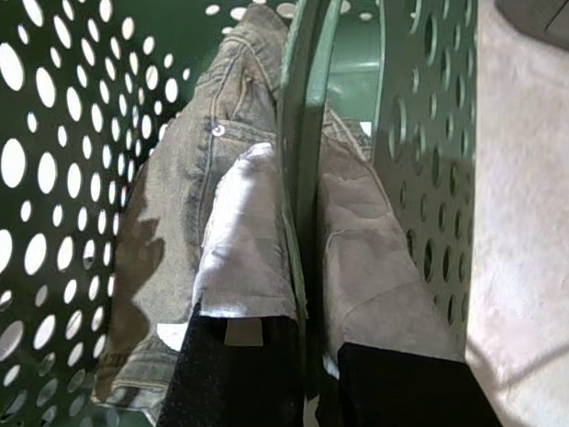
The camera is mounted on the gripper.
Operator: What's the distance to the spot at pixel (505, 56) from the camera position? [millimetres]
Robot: 767 mm
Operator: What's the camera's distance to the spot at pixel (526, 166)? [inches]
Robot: 29.5 in
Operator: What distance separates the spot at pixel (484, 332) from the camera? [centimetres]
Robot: 73.3 cm
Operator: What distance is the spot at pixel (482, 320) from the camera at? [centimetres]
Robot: 73.4 cm
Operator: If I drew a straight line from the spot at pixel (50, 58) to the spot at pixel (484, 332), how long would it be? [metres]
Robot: 0.646 m
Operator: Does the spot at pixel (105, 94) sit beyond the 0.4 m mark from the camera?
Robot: nope
